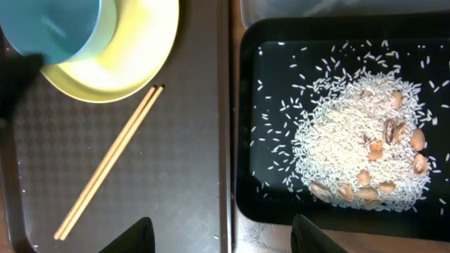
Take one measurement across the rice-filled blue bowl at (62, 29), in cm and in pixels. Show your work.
Actual span ≈ 10.7 cm
Edge pixels: (3, 32), (113, 32)
Apparent span = 113 - 3 = 110 px
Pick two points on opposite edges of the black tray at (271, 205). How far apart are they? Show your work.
Actual span ≈ 19.3 cm
Edge pixels: (356, 17), (356, 231)
Apparent span = 231 - 17 = 214 px
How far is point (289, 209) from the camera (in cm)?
27.5
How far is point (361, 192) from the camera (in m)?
0.261
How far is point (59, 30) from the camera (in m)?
0.296
